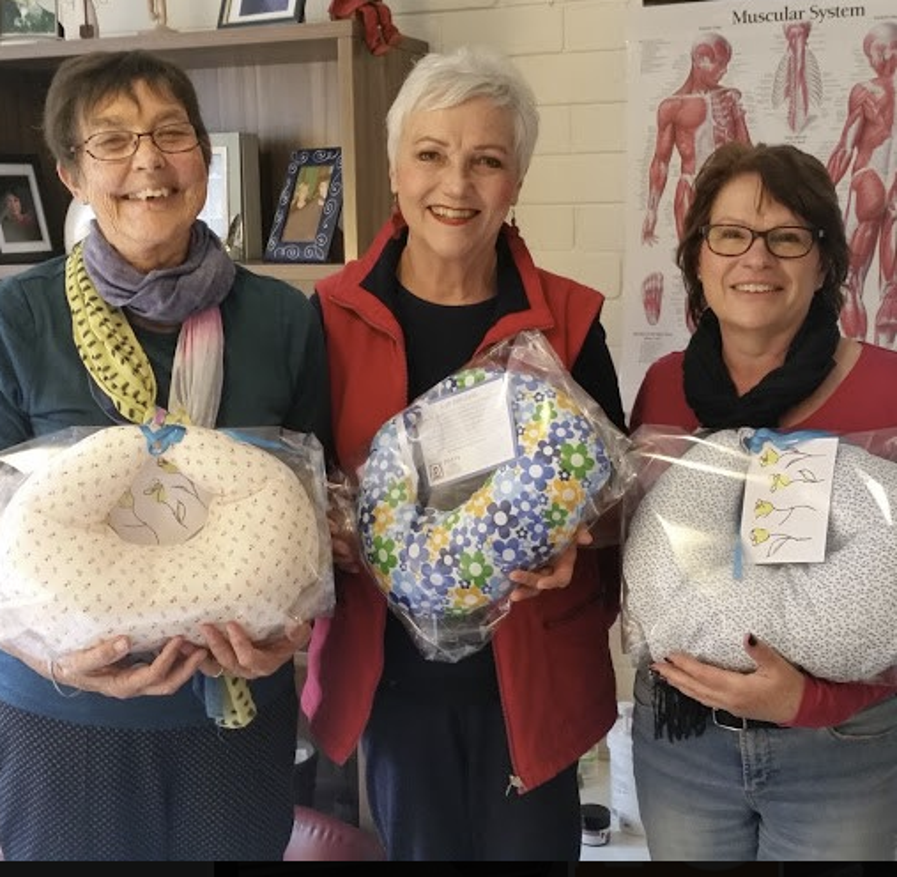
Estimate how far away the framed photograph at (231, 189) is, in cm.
253.7
